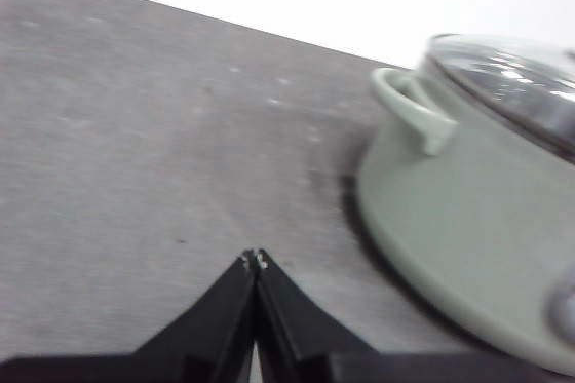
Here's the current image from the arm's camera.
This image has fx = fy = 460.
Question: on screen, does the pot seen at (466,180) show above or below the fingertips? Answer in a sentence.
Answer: The pot seen at (466,180) appears above the fingertips in the image.

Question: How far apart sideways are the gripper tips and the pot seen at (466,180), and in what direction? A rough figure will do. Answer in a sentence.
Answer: The side offset from the fingertips to the pot seen at (466,180) works out to 12cm right.

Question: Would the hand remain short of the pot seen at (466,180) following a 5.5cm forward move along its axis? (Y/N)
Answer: Y

